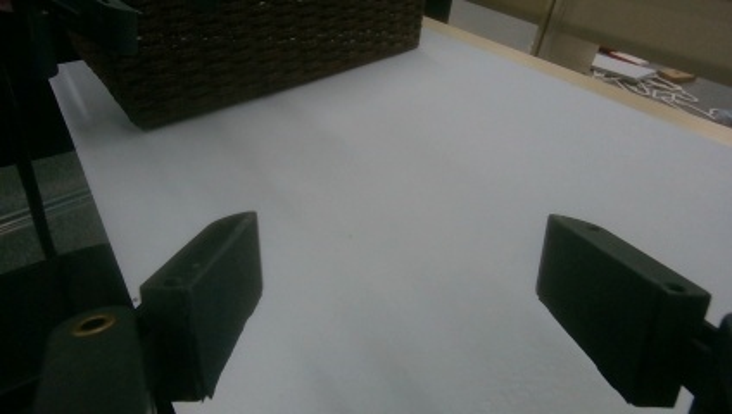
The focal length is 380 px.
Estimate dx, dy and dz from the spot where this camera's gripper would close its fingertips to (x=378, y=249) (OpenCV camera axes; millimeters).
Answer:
(0, 22, 142)

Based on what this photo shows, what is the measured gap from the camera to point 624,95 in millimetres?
479

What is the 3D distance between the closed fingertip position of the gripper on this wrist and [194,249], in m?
0.06

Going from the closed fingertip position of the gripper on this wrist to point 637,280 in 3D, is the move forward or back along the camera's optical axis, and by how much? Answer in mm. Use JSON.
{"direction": "back", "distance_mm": 43}

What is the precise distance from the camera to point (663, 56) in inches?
53.76

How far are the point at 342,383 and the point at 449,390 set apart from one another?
0.177 feet

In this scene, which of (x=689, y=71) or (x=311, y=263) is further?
(x=689, y=71)

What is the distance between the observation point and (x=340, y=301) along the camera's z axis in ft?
0.73

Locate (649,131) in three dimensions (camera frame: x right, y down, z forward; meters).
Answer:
(0.289, -0.076, 0.378)

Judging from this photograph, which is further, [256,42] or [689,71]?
[689,71]

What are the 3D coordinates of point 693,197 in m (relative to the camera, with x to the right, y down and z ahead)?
(0.268, -0.008, 0.304)

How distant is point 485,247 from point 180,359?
0.22m

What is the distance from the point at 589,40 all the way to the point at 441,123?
5.179 feet

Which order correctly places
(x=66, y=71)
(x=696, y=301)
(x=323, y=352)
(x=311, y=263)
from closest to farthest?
1. (x=696, y=301)
2. (x=323, y=352)
3. (x=311, y=263)
4. (x=66, y=71)

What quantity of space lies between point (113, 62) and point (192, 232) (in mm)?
172

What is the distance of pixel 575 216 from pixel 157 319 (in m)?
0.29

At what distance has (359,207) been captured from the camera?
0.28 metres

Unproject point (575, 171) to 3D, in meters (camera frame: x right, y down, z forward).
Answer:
(0.183, -0.031, 0.324)

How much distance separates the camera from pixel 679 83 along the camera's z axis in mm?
1997

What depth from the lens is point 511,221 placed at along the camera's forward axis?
0.908 ft

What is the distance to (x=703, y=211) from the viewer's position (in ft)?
0.96

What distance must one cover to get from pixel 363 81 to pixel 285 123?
0.12 metres

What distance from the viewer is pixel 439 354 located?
0.20m

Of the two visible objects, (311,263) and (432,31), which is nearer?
(311,263)

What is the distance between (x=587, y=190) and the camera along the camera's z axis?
306 millimetres

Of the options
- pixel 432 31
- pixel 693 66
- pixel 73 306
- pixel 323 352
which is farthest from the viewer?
pixel 693 66

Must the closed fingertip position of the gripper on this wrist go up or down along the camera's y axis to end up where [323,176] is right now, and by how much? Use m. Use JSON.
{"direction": "up", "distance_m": 0.031}
